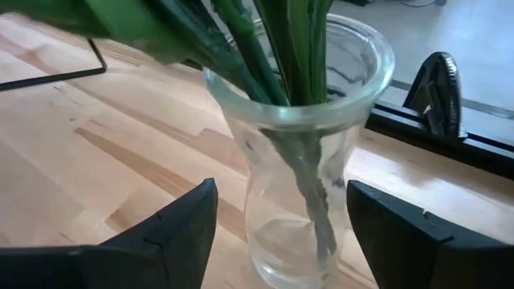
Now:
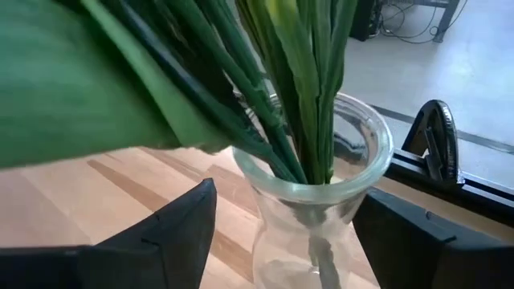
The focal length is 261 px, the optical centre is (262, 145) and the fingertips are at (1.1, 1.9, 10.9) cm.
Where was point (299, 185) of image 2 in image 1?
[282, 110]
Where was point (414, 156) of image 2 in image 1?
[414, 113]
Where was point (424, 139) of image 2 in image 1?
[426, 94]
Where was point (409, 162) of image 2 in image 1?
[409, 118]
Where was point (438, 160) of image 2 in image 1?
[440, 115]
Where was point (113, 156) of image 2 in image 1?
[99, 122]
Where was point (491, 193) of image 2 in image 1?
[494, 146]
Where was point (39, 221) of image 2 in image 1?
[30, 191]
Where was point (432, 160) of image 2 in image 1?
[434, 115]
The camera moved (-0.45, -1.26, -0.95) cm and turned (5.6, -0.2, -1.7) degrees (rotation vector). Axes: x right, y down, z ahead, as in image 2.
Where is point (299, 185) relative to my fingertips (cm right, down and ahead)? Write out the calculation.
In image 1: (282, 110)
Lens distortion: small
Without the rotation = (282, 110) rotated by (-5.6, 0.2, 1.7) degrees = (283, 136)
Parallax in y = 136 - 185 = -49 px
Pixels from centre = 136 - 145 = -9 px
Depth = (focal length × move down - pixels from centre × move ahead) / parallax = (261 × (-1.26) - (-9) × (-0.95)) / (-49) = (-328.86 - 8.55) / (-49) = -337.41 / (-49) = 6.9 cm
Right of the camera = (x - centre x) × depth / focal length = (299 - 262) × 6.9 / 261 = 1.0 cm
Down from the camera = (y - centre y) × depth / focal length = (185 - 145) × 6.9 / 261 = 1.1 cm
Offset = (right, down, depth) - fingertips = (1.0, 1.1, 6.9) - (1.1, 1.9, 10.9) = (-0.1, -0.8, -4.0) cm
Is that point where the fingertips would close? no
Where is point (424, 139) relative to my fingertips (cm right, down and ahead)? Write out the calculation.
In image 1: (426, 94)
Lens distortion: small
Without the rotation = (426, 94) rotated by (-5.6, 0.2, 1.7) degrees = (426, 125)
Parallax in y = 125 - 139 = -14 px
Pixels from centre = 125 - 145 = -20 px
Depth = (focal length × move down - pixels from centre × move ahead) / parallax = (261 × (-1.26) - (-20) × (-0.95)) / (-14) = (-328.86 - 19) / (-14) = -347.86 / (-14) = 24.8 cm
Right of the camera ≈ 15.6 cm
Down from the camera ≈ -0.6 cm
Offset = (right, down, depth) - fingertips = (15.6, -0.6, 24.8) - (1.1, 1.9, 10.9) = (14.5, -2.5, 13.9) cm
Is that point where the fingertips would close? no
